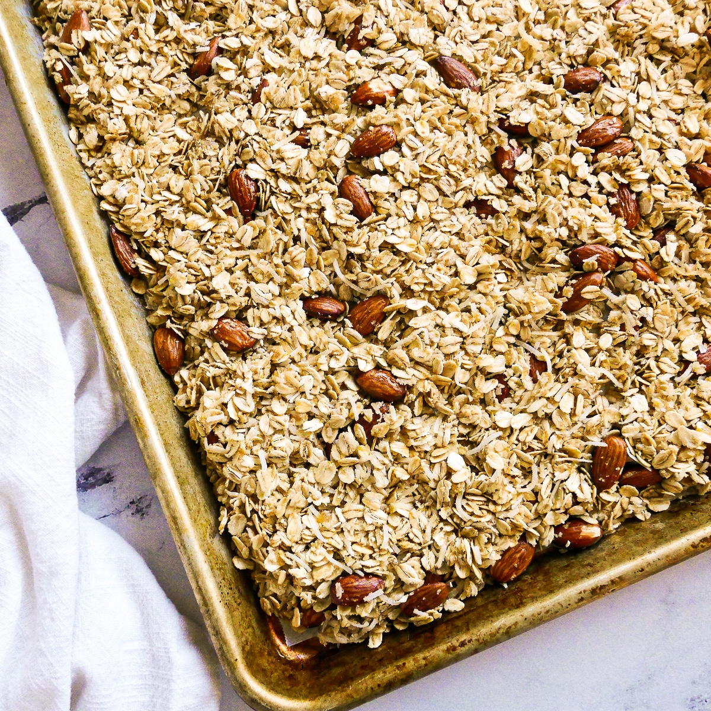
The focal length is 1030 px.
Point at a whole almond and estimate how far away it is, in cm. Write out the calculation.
Pixel: (608, 462)
Edge pixels: (600, 490), (617, 435)
Apparent size = sqrt((617 - 600)^2 + (490 - 435)^2) = 58 px
Actual size: about 2.3 cm
Distance from the camera = focal length * actual size / apparent size = 1030 * 2.3 / 58 = 40.8 cm
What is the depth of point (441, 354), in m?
0.410
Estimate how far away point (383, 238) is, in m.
0.412
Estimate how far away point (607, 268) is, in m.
0.420
